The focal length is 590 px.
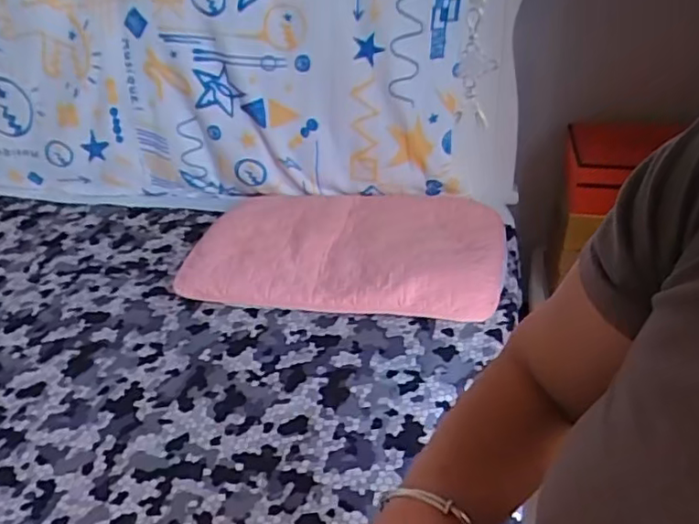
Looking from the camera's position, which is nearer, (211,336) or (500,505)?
(500,505)

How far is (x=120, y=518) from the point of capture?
832mm

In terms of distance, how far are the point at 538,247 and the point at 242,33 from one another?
1009mm

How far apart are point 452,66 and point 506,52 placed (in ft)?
0.432

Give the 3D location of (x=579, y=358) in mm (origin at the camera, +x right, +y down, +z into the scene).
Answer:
(143, 60, 372)

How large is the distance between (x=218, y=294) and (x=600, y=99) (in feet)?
3.856

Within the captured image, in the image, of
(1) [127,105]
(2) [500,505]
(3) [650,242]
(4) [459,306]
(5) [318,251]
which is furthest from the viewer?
(1) [127,105]

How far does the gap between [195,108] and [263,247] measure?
55.7 centimetres

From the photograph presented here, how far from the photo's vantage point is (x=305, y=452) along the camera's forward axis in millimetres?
912

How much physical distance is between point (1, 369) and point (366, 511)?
31.27 inches

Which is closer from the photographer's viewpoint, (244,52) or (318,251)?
(318,251)

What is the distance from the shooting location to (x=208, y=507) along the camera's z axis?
32.98 inches

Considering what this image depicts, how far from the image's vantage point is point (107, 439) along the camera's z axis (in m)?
0.967

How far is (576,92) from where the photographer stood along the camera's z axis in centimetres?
160.8

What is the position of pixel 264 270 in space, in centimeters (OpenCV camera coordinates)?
(-18.8, 1.8, 131.7)

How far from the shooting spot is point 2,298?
4.658ft

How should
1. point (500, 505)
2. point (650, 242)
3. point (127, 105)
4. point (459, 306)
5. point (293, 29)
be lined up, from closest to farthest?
point (650, 242)
point (500, 505)
point (459, 306)
point (293, 29)
point (127, 105)

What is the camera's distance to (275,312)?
1241 mm

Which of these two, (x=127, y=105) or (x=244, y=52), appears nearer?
(x=244, y=52)

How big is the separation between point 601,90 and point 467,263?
0.744 meters

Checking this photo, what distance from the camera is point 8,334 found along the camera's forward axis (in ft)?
4.152

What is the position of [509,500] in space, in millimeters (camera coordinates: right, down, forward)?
(99, 148, 371)

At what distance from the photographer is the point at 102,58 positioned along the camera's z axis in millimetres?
1828
